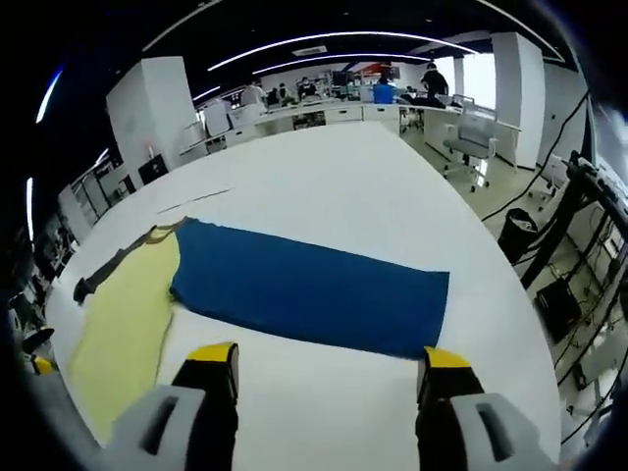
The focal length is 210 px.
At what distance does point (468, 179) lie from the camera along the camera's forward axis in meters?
1.904

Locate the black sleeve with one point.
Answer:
(108,271)

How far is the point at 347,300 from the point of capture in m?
0.188

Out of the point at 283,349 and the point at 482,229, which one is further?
the point at 482,229

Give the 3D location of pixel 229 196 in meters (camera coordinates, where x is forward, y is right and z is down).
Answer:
(0.424, -0.216, -0.126)

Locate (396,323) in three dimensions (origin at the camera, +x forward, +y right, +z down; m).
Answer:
(0.164, 0.062, 0.061)

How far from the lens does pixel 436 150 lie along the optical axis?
2557mm

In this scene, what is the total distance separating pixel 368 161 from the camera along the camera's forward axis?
439 millimetres

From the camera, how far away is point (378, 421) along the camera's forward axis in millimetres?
110

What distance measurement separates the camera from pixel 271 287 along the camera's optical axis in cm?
21.3

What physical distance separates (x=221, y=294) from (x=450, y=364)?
0.746 feet

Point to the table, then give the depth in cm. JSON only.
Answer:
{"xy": [373, 177], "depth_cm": 37.6}

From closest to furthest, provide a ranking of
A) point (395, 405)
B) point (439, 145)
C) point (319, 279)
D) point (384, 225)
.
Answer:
point (395, 405), point (319, 279), point (384, 225), point (439, 145)

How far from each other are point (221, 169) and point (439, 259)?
0.708 metres

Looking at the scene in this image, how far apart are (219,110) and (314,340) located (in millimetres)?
2632

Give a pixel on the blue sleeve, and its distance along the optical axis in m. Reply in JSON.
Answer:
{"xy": [309, 285], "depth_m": 0.207}

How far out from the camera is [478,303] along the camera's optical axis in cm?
15.9

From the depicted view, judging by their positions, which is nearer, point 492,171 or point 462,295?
point 462,295

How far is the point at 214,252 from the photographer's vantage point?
0.891 ft

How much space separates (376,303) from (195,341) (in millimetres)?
192
